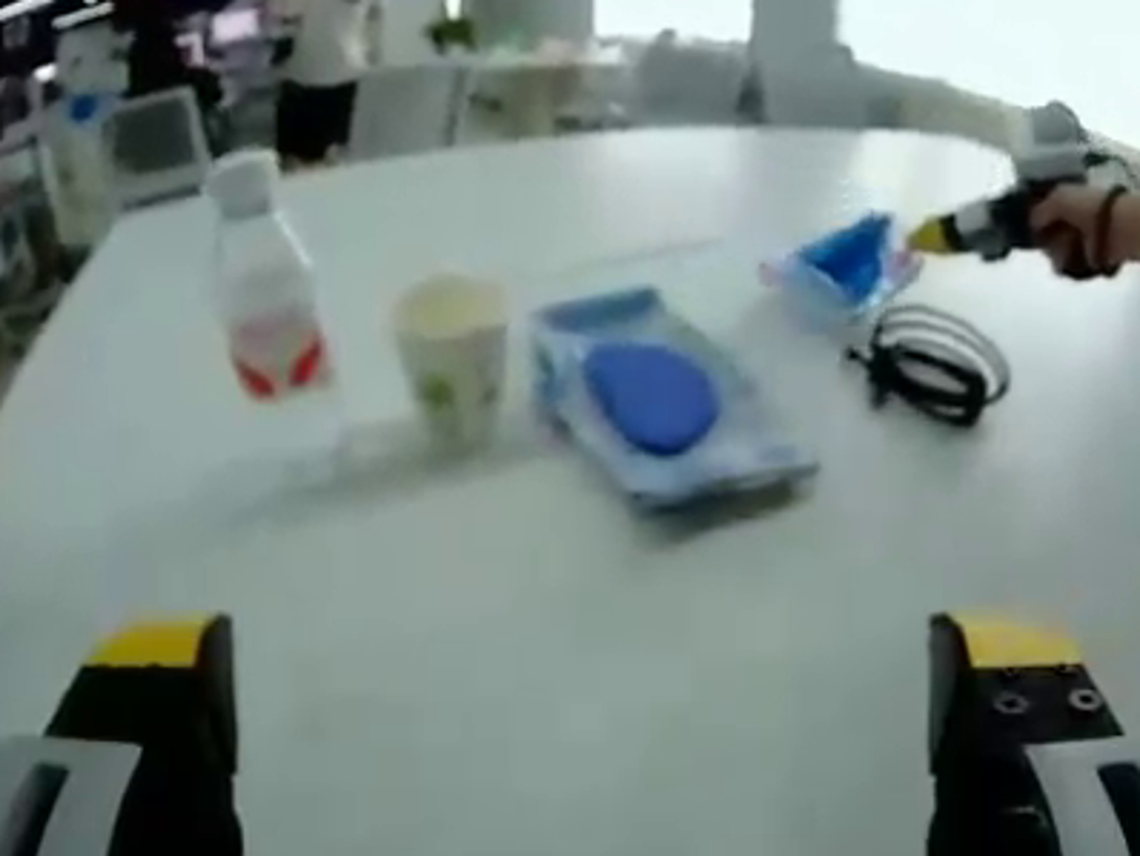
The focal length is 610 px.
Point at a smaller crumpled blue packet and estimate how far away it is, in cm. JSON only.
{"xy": [846, 264], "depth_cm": 45.6}
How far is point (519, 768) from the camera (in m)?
0.180
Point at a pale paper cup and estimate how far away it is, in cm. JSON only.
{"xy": [453, 359], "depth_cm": 29.4}
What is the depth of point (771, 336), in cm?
44.8
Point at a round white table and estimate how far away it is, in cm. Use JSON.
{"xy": [496, 840], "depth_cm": 15.5}
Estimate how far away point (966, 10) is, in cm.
181.2
